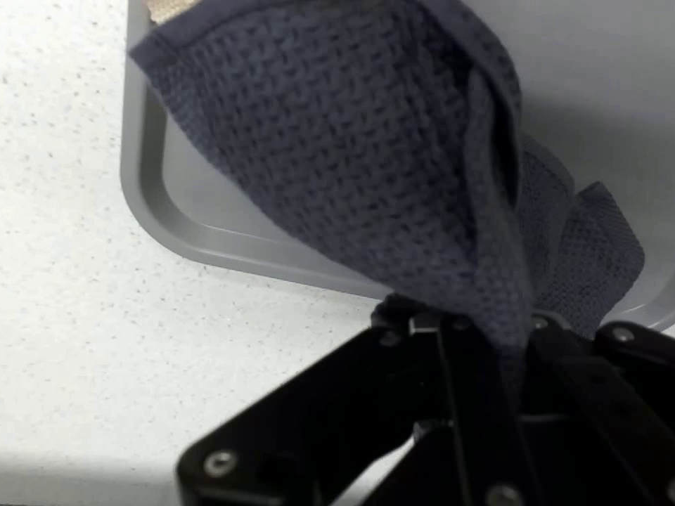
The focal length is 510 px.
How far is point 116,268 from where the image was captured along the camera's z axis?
0.375 meters

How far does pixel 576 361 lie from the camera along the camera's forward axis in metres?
0.101

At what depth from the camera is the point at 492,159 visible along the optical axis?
13.0cm

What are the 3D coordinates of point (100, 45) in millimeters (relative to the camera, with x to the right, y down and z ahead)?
(-131, -115, 294)

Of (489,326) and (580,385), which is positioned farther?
(489,326)

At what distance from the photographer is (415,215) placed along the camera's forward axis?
0.425 ft

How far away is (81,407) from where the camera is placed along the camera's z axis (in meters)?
0.451

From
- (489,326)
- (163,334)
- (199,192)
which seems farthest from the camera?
(163,334)

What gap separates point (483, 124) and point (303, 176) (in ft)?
0.157

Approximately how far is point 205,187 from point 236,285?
3.18 inches

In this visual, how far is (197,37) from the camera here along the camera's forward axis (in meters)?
0.131

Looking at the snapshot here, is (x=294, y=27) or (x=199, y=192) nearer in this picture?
(x=294, y=27)

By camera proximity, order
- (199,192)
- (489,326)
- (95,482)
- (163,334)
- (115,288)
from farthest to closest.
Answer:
(95,482), (163,334), (115,288), (199,192), (489,326)

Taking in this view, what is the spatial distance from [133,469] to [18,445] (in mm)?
97

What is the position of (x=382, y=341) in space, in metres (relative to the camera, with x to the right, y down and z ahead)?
(0.011, 0.021, 0.120)

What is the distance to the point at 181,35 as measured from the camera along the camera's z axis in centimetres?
13.2

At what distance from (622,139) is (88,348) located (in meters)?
0.415

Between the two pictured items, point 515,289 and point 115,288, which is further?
point 115,288

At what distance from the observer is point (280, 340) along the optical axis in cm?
41.3

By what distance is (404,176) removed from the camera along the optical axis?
130mm

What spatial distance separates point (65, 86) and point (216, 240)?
0.407 ft

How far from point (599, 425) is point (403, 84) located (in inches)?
3.50

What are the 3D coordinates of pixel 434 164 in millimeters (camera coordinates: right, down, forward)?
(25, -23, 130)
